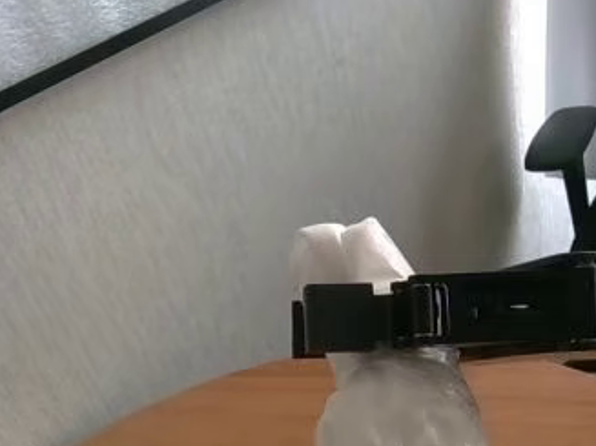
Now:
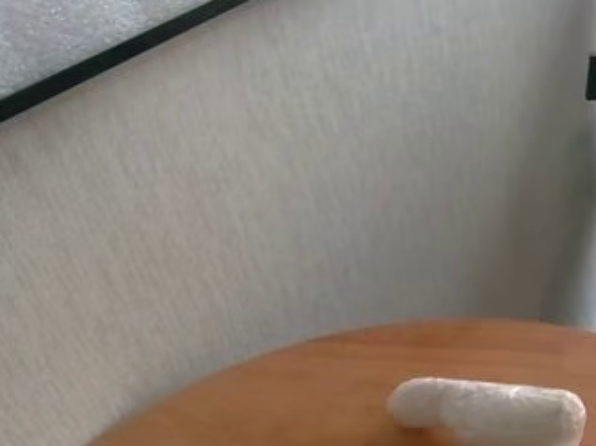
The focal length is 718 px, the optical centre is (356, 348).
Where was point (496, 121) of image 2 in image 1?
[405, 146]
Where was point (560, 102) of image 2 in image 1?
[466, 125]
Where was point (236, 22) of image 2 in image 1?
[134, 60]
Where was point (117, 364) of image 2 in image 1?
[26, 412]
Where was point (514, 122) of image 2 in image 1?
[423, 147]
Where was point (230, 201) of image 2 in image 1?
[138, 238]
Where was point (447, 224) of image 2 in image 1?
hidden
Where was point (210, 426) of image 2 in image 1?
out of view
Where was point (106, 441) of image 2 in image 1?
out of view
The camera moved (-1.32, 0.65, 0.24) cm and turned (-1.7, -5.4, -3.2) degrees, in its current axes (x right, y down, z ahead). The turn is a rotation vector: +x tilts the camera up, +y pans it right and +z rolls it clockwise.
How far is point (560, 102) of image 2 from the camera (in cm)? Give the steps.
Match in image 1: (466, 125)
Lens distortion: small
Corrected for the turn = (466, 125) rotated by (1.7, 5.4, 3.2) degrees = (551, 105)
Parallax in x = 551 − 560 = -9 px, too small to triangulate
Depth by eye ≈ 108.1 cm
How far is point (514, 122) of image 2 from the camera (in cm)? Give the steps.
Match in image 1: (423, 147)
Lens distortion: small
Corrected for the turn = (423, 147) rotated by (1.7, 5.4, 3.2) degrees = (505, 127)
Parallax in x = 505 − 514 = -9 px, too small to triangulate
Depth by eye ≈ 97.9 cm
